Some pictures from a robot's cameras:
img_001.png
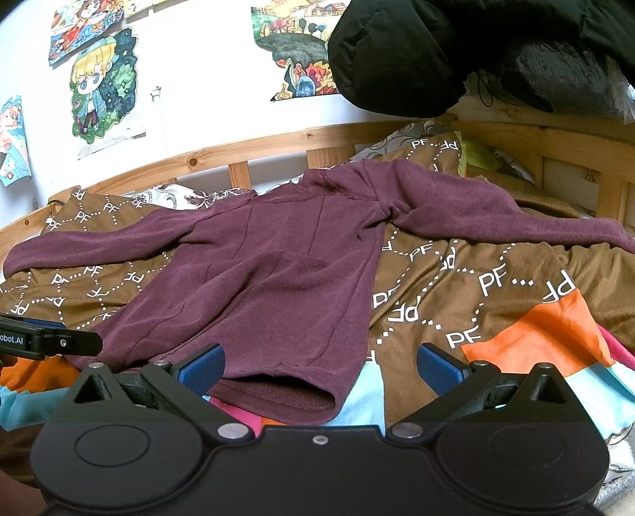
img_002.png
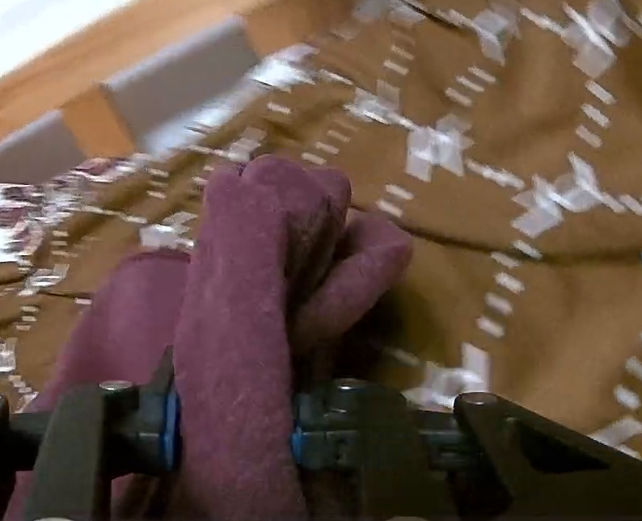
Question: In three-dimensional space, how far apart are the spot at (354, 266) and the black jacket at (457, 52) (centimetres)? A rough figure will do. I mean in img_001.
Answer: 38

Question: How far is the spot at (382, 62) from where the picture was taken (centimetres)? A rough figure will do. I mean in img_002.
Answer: 34

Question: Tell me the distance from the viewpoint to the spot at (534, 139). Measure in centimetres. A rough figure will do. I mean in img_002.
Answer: 24

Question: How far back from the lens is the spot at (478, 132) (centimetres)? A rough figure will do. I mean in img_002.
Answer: 26

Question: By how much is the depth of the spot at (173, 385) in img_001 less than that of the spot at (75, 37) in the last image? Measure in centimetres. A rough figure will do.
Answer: 41

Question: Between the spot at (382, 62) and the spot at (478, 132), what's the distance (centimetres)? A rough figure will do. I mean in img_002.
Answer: 10

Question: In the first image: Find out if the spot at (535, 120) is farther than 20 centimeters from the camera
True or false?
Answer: True

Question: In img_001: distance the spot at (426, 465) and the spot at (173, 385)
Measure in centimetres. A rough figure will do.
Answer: 7

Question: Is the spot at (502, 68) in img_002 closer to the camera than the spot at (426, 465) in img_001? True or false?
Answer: False

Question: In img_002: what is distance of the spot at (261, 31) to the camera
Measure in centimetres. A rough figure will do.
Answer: 50

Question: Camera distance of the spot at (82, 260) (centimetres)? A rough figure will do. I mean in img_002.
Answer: 39

